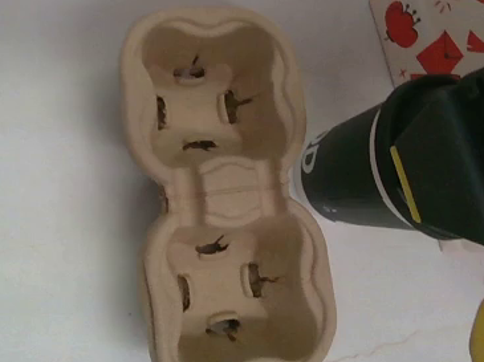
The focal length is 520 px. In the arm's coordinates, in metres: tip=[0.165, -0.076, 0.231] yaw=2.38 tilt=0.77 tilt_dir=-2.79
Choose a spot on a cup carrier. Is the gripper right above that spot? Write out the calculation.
Cup carrier: pixel (220, 199)
Going straight down, the gripper lands at: (54, 277)
Gap right in the picture ≈ 0.077 m
Gap up in the picture ≈ 0.041 m
Picture right, in the arm's axes = (cos(yaw), sin(yaw)) = (cos(2.38), sin(2.38)) = (-0.724, 0.690)
Picture up, in the arm's axes = (-sin(yaw), cos(yaw)) = (-0.690, -0.724)
Move = gap right × picture right + gap up × picture up = 0.077 × (-0.724, 0.690) + 0.041 × (-0.690, -0.724) = (-0.084, 0.023) m
Goal = tip + move = (0.165, -0.076) + (-0.084, 0.023) = (0.081, -0.053) m
Distance to move = √((-0.084)² + 0.023²) = 0.087 m
Lined up (within 0.02 m)? 0.087 ≥ 0.02, so no
